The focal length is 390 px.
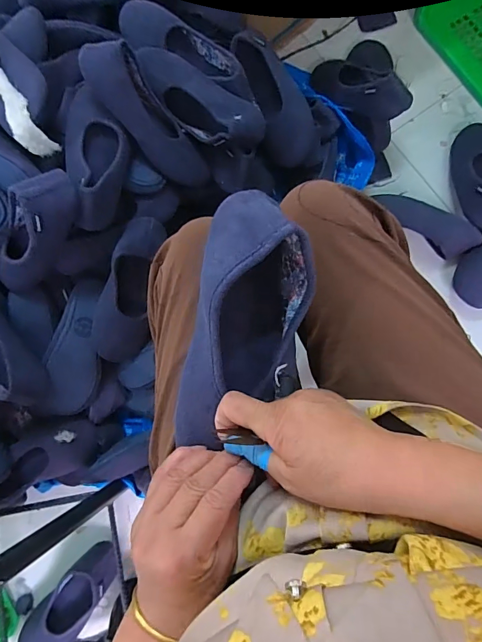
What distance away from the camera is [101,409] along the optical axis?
0.764 meters

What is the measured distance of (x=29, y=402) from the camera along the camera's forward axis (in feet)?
2.150

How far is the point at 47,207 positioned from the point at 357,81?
25.06 inches

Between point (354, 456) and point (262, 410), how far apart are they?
66mm

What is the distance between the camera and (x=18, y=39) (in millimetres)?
653

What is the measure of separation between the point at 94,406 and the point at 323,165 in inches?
25.68

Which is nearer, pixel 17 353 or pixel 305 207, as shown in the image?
pixel 305 207

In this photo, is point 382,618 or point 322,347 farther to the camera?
point 322,347

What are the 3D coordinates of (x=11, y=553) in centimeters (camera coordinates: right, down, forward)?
(-26.9, 27.2, 46.2)

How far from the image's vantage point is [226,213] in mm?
315

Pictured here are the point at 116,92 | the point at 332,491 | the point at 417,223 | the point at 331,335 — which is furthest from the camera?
the point at 417,223

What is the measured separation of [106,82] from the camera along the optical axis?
0.597 meters

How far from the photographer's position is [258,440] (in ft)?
0.920

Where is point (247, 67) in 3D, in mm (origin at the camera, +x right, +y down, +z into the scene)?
(11, -461, 716)

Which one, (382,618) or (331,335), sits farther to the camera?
(331,335)

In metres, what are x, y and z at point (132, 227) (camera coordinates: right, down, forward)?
(-0.178, -0.153, 0.646)

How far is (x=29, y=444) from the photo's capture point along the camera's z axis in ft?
2.375

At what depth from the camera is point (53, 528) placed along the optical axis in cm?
54.8

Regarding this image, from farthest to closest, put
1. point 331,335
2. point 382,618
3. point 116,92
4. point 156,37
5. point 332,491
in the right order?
point 156,37 → point 116,92 → point 331,335 → point 332,491 → point 382,618

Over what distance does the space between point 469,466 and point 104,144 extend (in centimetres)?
68.5

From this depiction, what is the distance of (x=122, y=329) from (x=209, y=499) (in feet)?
1.661

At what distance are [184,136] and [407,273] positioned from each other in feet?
1.595

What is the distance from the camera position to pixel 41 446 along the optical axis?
72.4 centimetres
